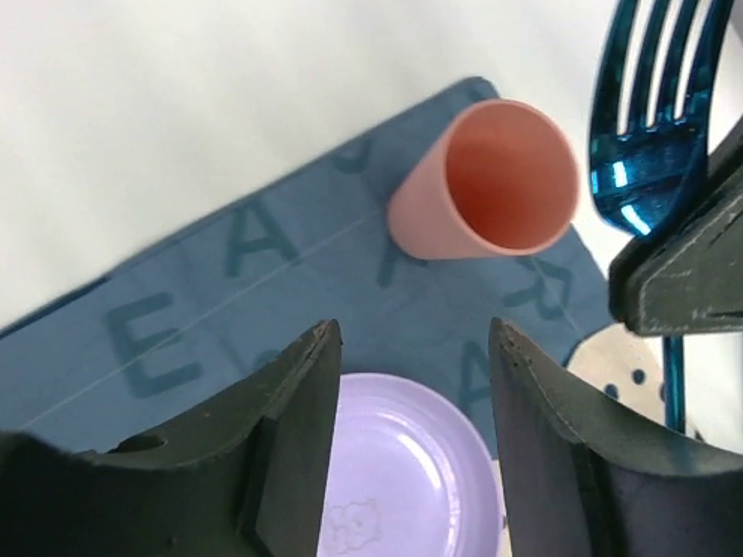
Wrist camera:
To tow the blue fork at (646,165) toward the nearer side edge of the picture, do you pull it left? no
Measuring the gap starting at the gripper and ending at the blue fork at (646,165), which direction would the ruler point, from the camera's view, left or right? right
